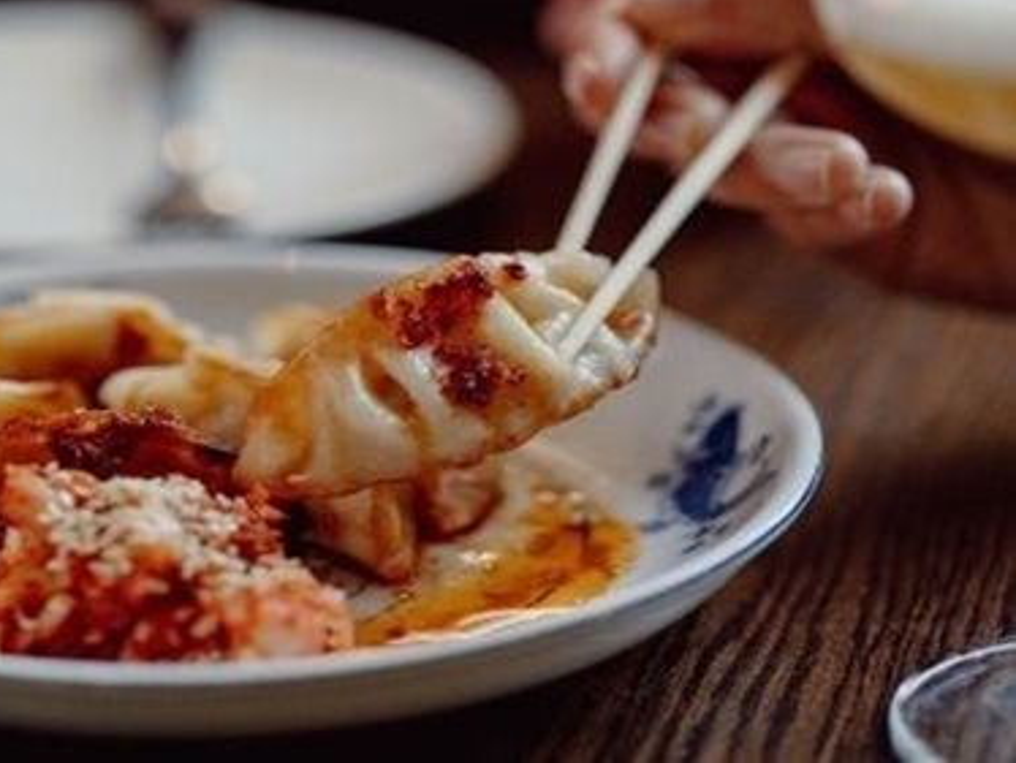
| measured depth of the wooden chopstick at pixel (685, 196) (cm) | 92.1 |
| the white plate at pixel (96, 120) ↔ the wooden chopstick at pixel (685, 196) distance (cm) | 46.7 |
| the point at (6, 405) depth (from camera) (cm) | 89.4 |
| the white plate at pixel (96, 120) depth estimate (cm) | 135.9 |
| Euclidean the point at (6, 405)–the point at (327, 414) (cm) | 8.8 |
| distance from the point at (984, 9) to the point at (411, 416) (cm) | 17.8 |
